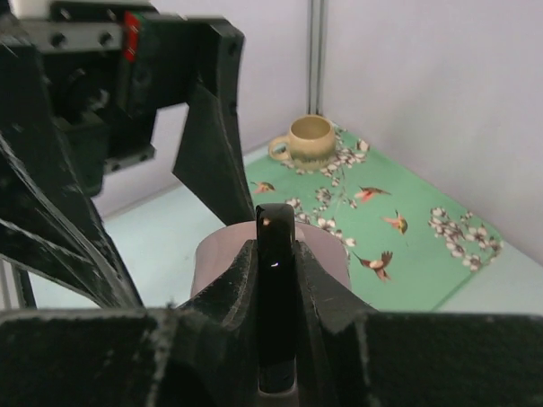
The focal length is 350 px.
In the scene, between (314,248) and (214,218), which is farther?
(214,218)

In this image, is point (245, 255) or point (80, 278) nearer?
point (245, 255)

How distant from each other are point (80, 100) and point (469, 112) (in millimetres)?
573

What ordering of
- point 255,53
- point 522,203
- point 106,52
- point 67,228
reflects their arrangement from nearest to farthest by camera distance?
point 67,228 < point 106,52 < point 522,203 < point 255,53

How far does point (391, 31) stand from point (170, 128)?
1.481 ft

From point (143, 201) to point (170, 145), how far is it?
127 mm

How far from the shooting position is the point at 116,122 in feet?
0.635

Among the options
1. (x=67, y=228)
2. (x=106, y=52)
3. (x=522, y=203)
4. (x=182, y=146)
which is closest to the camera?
(x=67, y=228)

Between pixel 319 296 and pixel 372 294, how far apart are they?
48.6 centimetres

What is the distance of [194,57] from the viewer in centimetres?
19.0

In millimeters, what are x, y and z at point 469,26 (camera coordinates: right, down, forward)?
(287, -255, 498)

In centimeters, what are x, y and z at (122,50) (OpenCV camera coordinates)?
(-6.8, -6.9, 16.2)

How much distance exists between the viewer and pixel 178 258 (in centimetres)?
61.0

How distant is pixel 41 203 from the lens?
0.136m

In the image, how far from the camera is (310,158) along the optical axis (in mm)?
684

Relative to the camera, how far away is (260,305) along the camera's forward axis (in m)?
0.115

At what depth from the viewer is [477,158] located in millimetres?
580

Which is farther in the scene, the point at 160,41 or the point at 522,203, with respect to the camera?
the point at 522,203

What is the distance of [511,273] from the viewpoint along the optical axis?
54.7 centimetres

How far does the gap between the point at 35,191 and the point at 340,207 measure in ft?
1.874

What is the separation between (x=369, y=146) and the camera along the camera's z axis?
2.543 feet

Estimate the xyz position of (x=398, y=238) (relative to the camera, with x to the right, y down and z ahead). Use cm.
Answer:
(22.2, 6.1, 60.4)

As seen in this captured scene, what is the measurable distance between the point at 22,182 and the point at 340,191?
23.49 inches
